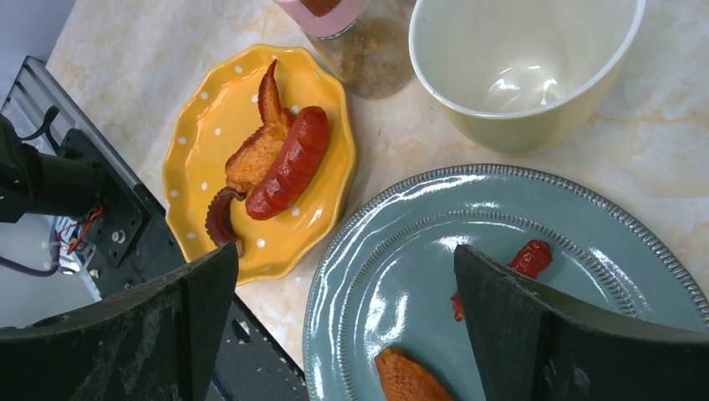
If the gripper must move toward the sausage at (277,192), should it shift right or left in this view?
Left
To drag the grey-blue plate at (491,206) toward the middle of the image, which side of it do you hold, left or right?
Left
With pixel x increasing to the right, is the grey-blue plate at (491,206)'s x-coordinate minus the image centre's x positive or negative?
Positive
